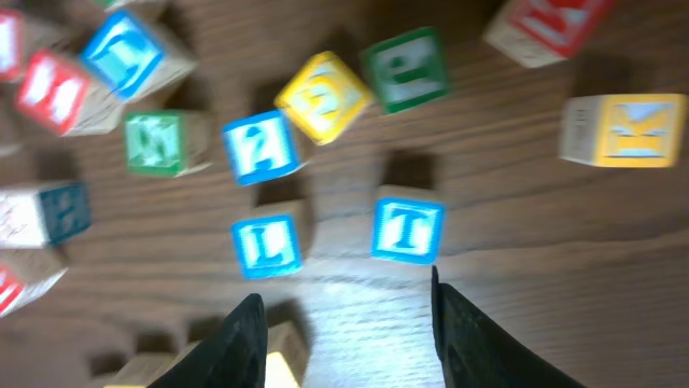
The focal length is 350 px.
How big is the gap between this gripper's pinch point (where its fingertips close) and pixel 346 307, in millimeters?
119

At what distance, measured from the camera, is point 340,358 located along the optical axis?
0.217 m

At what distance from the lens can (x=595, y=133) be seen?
0.480 feet

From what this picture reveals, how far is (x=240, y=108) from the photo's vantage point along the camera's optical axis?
191 millimetres

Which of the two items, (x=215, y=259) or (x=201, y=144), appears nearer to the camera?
(x=201, y=144)

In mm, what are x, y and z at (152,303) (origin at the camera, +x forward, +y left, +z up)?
(224, 122, -72)

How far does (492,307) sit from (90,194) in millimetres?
249

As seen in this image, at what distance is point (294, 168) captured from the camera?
0.163 metres

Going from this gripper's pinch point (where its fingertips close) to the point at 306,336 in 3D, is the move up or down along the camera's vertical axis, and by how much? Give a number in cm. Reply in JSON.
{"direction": "down", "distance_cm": 5.5}

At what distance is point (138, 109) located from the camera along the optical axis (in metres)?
0.198

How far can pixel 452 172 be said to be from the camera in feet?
0.610

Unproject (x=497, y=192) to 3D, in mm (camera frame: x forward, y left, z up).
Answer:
(185, -84, 0)

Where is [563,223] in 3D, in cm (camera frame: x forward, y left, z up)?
(18.5, -11.9, -1.7)

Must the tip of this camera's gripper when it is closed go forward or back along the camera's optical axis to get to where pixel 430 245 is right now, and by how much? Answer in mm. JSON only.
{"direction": "forward", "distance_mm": 69}

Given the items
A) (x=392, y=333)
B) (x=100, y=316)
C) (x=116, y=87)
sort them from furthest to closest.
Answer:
(x=100, y=316)
(x=392, y=333)
(x=116, y=87)

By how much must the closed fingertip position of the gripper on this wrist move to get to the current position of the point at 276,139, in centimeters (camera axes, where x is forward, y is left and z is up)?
(6.7, 3.0, 5.9)

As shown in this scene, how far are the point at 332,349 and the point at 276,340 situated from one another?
3.8 centimetres

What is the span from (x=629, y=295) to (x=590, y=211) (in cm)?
5.4

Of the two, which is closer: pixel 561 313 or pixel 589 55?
pixel 589 55

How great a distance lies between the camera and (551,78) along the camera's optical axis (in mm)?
171

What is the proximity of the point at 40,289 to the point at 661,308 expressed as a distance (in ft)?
1.186

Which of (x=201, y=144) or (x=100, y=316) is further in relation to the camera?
(x=100, y=316)

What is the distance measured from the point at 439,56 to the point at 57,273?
25.4 cm

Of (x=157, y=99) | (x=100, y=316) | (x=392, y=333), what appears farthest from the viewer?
(x=100, y=316)

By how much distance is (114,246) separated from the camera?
21.8 cm

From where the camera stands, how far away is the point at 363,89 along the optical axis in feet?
0.501

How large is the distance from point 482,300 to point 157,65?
0.209m
